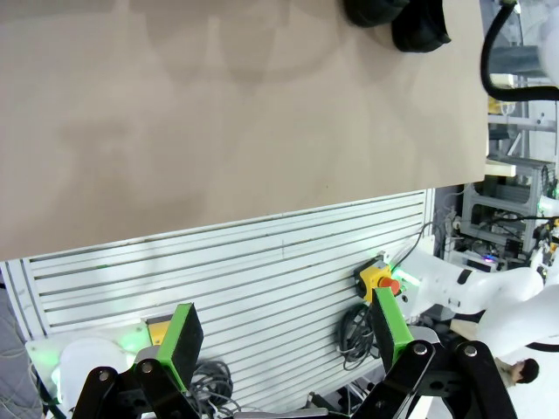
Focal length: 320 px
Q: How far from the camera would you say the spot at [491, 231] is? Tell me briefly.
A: The spot at [491, 231] appears at a camera distance of 87.9 in.
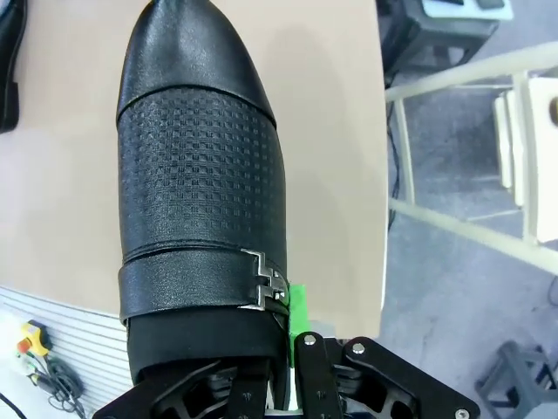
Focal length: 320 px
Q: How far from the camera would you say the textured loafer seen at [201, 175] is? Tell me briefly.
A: The textured loafer seen at [201, 175] appears at a camera distance of 4.5 in.
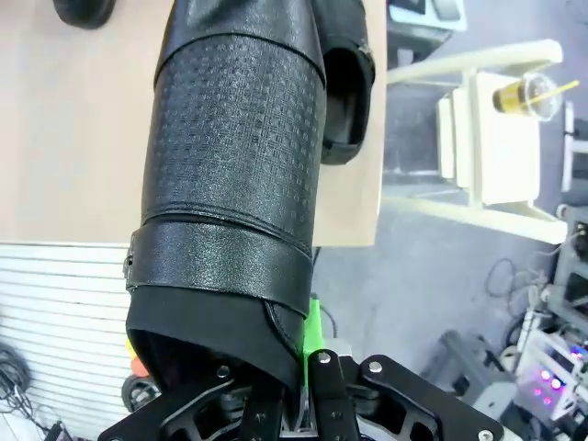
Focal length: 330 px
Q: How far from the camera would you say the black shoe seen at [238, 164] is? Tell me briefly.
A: The black shoe seen at [238, 164] appears at a camera distance of 3.9 in.
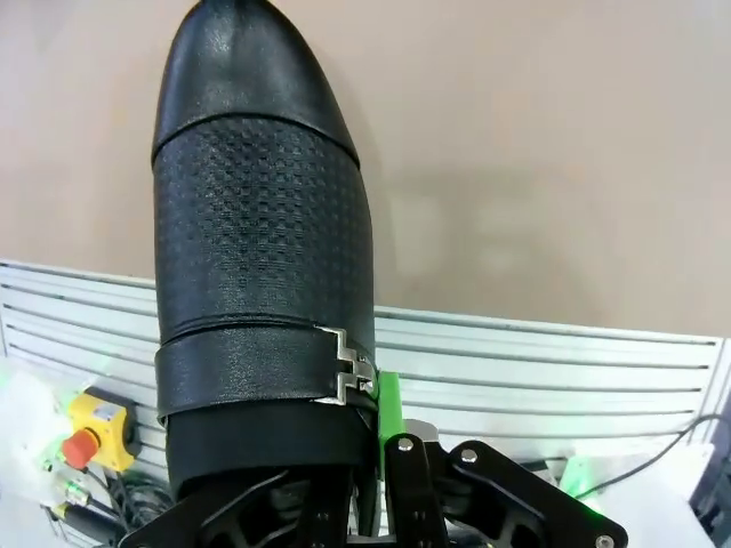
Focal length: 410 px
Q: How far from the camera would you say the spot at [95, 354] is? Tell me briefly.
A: The spot at [95, 354] appears at a camera distance of 17.0 in.
